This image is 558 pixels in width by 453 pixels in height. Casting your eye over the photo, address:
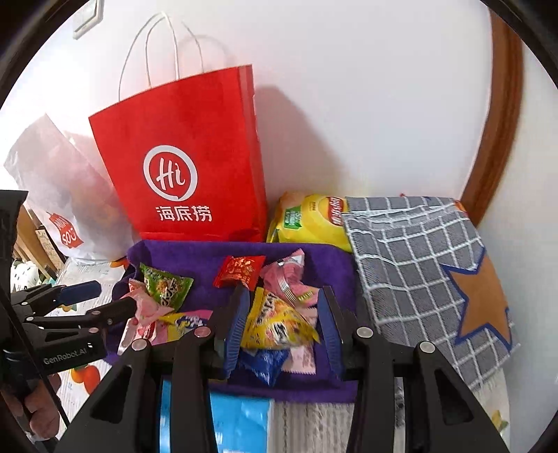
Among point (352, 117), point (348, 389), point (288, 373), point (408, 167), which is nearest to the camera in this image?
point (348, 389)

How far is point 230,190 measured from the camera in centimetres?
25.6

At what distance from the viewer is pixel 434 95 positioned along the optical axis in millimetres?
248

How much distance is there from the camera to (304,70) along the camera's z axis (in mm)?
250

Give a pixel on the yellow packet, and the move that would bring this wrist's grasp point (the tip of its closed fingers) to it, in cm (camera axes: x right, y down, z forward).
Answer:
(275,324), offset (-0.9, 4.5, 6.0)

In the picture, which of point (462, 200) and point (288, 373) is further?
point (462, 200)

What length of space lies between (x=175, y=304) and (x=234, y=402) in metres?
0.171

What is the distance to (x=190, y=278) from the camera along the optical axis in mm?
295

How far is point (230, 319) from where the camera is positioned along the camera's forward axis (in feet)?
0.272

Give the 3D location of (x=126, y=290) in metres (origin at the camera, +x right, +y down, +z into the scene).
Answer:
(-0.238, 0.081, 0.254)

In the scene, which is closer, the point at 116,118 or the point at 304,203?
the point at 116,118

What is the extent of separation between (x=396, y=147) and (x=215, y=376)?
411 mm

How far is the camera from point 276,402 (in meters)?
0.187

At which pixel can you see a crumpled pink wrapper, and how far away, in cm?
[289, 274], 25.3 cm

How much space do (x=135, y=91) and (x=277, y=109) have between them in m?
0.261

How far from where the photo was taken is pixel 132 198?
269 mm

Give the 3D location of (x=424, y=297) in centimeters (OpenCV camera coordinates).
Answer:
(19.4, 8.4, 24.2)

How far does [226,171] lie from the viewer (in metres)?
0.238

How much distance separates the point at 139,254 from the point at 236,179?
0.219 meters

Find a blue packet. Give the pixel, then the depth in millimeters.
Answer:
(266,362), 199 millimeters
